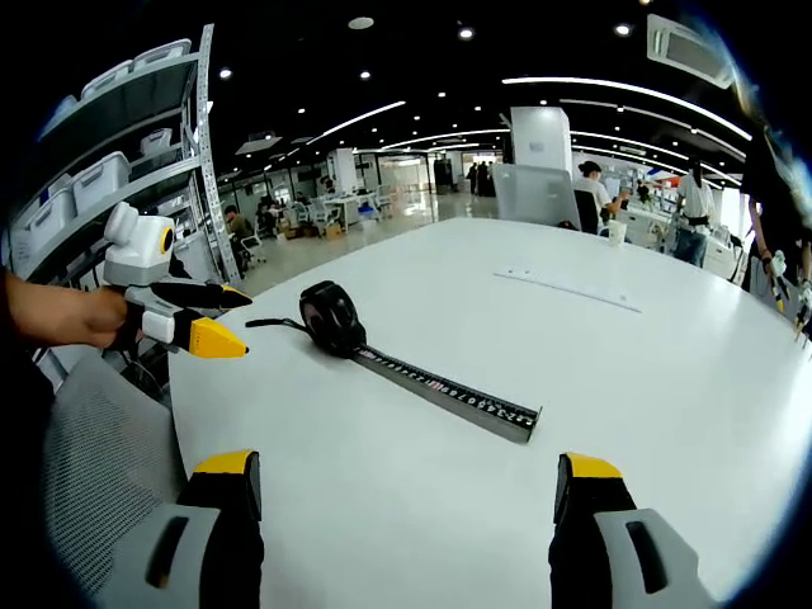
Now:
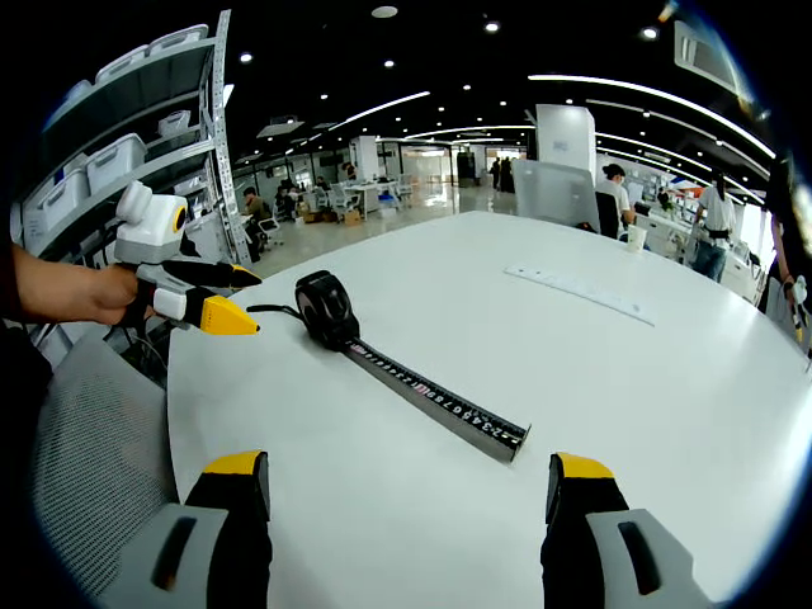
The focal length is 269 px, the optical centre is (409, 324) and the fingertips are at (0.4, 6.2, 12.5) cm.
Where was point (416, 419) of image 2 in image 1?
[431, 414]
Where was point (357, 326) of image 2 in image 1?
[363, 333]
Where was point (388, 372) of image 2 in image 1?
[401, 373]
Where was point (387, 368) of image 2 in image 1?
[399, 369]
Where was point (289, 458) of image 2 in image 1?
[292, 466]
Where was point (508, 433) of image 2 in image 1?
[522, 416]
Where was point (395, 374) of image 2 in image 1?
[407, 375]
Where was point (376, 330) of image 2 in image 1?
[381, 336]
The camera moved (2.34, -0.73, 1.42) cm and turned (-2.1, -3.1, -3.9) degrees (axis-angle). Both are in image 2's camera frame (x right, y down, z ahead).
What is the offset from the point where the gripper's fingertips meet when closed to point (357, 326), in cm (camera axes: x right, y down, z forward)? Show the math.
Match in image 1: (363, 333)
Lens distortion: small
Corrected for the turn = (363, 333) rotated by (2.1, 3.1, 3.9) degrees = (378, 320)
Parallax in x = 378 - 357 = 21 px
Pixels from centre = 378 - 409 = -31 px
Depth = (focal length * move right - pixels from centre * move ahead) / parallax = (269 * 2.34 - (-31) * 1.42) / 21 = (629.46 - (-44.02)) / 21 = 673.48 / 21 = 32.1 cm
Right of the camera = (x - centre x) * depth / focal length = (357 - 409) * 32.1 / 269 = -6.2 cm
Down from the camera = (y - centre y) * depth / focal length = (326 - 324) * 32.1 / 269 = 0.2 cm
Offset = (right, down, depth) - fingertips = (-6.2, 0.2, 32.1) - (0.4, 6.2, 12.5) = (-6.6, -6.0, 19.6) cm
Would closing now pinch that exact spot? no
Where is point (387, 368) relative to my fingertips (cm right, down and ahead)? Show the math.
Match in image 1: (399, 369)
Lens distortion: small
Corrected for the turn = (399, 369) rotated by (2.1, 3.1, 3.9) degrees = (411, 359)
Parallax in x = 411 - 387 = 24 px
Pixels from centre = 411 - 409 = 2 px
Depth = (focal length * move right - pixels from centre * move ahead) / parallax = (269 * 2.34 - 2 * 1.42) / 24 = (629.46 - 2.84) / 24 = 626.62 / 24 = 26.1 cm
Right of the camera = (x - centre x) * depth / focal length = (387 - 409) * 26.1 / 269 = -2.1 cm
Down from the camera = (y - centre y) * depth / focal length = (368 - 324) * 26.1 / 269 = 4.3 cm
Offset = (right, down, depth) - fingertips = (-2.1, 4.3, 26.1) - (0.4, 6.2, 12.5) = (-2.5, -1.9, 13.6) cm
Would closing now pinch that exact spot? no
